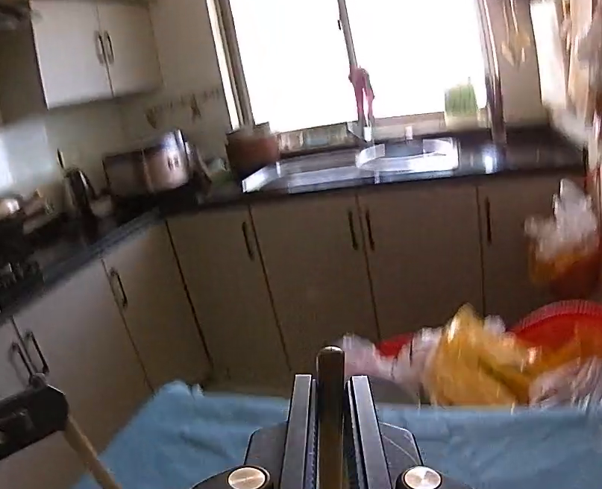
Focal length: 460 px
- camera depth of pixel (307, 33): 188 centimetres
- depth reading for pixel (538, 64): 142 centimetres
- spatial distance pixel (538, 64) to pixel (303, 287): 119 centimetres
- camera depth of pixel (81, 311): 123 centimetres
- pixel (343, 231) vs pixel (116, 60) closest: pixel (343, 231)
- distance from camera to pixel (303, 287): 158 centimetres
